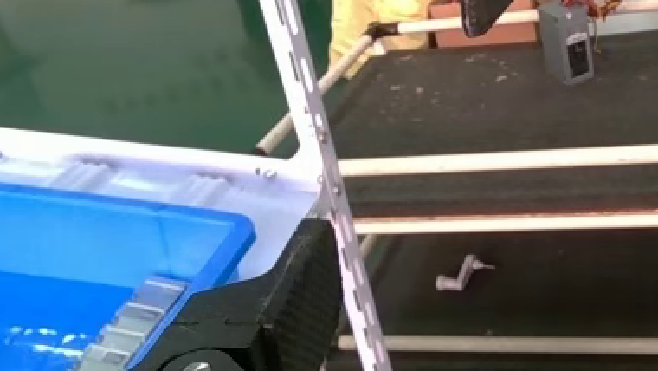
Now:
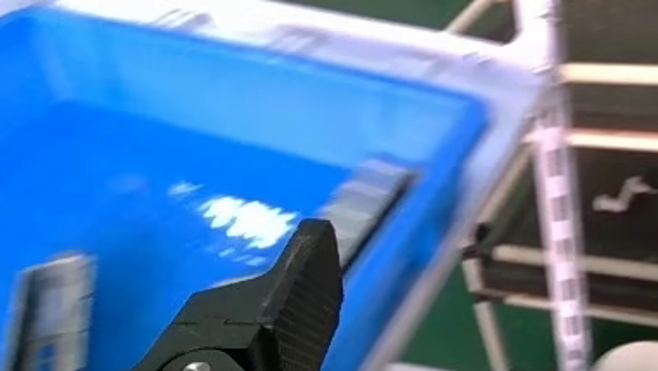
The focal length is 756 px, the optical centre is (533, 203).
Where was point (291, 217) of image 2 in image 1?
[78, 340]
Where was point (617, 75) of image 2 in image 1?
[430, 164]
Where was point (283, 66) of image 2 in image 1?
[61, 202]
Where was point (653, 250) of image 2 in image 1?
[492, 322]
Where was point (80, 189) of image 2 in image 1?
out of view
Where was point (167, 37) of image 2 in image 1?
out of view
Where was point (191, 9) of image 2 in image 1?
out of view
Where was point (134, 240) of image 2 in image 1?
out of view
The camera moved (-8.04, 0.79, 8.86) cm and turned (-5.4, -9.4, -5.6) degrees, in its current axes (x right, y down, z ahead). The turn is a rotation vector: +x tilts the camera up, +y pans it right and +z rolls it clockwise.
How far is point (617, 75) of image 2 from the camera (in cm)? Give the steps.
Same point in image 1: (430, 164)
Lens distortion: small
Corrected for the turn = (430, 164) rotated by (5.4, 9.4, 5.6) degrees = (562, 89)
Parallax in x = 562 - 617 = -55 px
Pixels from centre = 562 - 533 = 29 px
Depth = (focal length · move right - pixels from centre · move ahead) / parallax = (756 · (-8.04) - 29 · 8.86) / (-55) = (-6078.24 - 256.94) / (-55) = -6335.18 / (-55) = 115.2 cm
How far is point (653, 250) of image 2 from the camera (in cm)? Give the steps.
Same point in image 1: (492, 322)
Lens distortion: small
Corrected for the turn = (492, 322) rotated by (5.4, 9.4, 5.6) degrees = (608, 252)
Parallax in x = 608 - 653 = -45 px
Pixels from centre = 608 - 533 = 75 px
Depth = (focal length · move right - pixels from centre · move ahead) / parallax = (756 · (-8.04) - 75 · 8.86) / (-45) = (-6078.24 - 664.5) / (-45) = -6742.74 / (-45) = 149.8 cm
